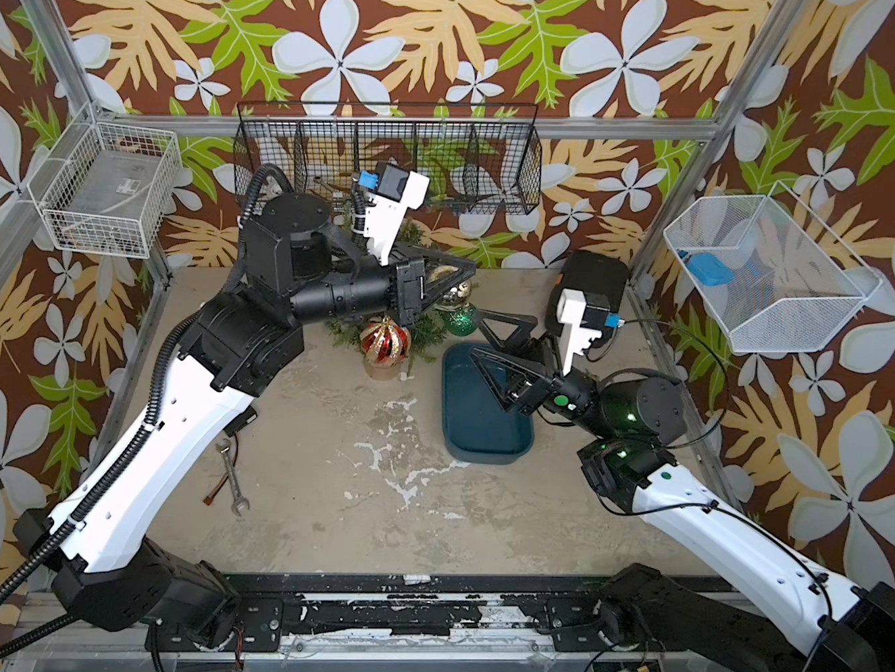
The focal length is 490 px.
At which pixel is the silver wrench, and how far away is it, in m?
(223, 445), 0.936 m
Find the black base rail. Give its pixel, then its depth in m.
(427, 611), 0.774 m
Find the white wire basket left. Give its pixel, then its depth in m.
(109, 188), 0.874 m
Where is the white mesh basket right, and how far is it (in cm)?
(791, 287), 80.1 cm
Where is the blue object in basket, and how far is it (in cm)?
(708, 267), 88.0 cm
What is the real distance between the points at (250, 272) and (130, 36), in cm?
67.8
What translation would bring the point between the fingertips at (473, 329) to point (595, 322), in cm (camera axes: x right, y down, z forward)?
11.8, -0.8, -5.3
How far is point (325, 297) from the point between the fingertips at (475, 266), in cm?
16.4
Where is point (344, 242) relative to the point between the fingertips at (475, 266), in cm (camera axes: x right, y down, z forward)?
-12.9, -0.6, -11.2
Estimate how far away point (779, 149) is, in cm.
83.2
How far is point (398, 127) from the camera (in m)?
0.938
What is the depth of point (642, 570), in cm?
68.6
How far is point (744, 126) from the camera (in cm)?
92.0
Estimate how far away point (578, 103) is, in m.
0.939
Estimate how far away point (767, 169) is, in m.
0.856
